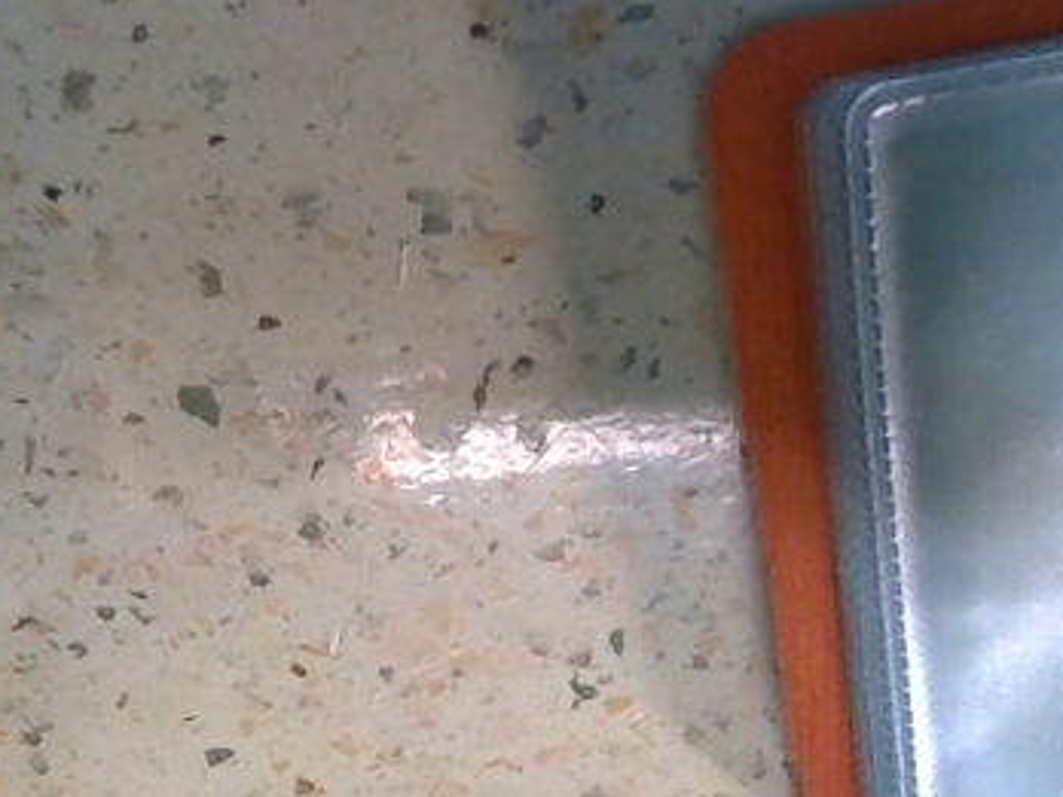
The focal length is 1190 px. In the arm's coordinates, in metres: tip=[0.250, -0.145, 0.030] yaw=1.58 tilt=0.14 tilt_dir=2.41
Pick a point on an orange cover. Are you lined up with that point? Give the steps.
Orange cover: at (762, 90)
Spot straight below the gripper: (543, 566)
Error right in the image: about 0.017 m
Error up in the image: about 0.045 m
Image right, in the arm's axes = (cos(yaw), sin(yaw)) = (cos(1.58), sin(1.58)) = (-0.009, 1.000)
Image up, in the arm's axes = (-sin(yaw), cos(yaw)) = (-1.000, -0.009)
Move = error right * image right + error up * image up = 0.017 * (-0.009, 1.000) + 0.045 * (-1.000, -0.009) = (-0.045, 0.017) m
Goal = tip + move = (0.250, -0.145) + (-0.045, 0.017) = (0.205, -0.128) m
Length of the move = sqrt((-0.045)^2 + 0.017^2) = 0.048 m
Lined up (within 0.02 m)? 0.048 >= 0.02, so no
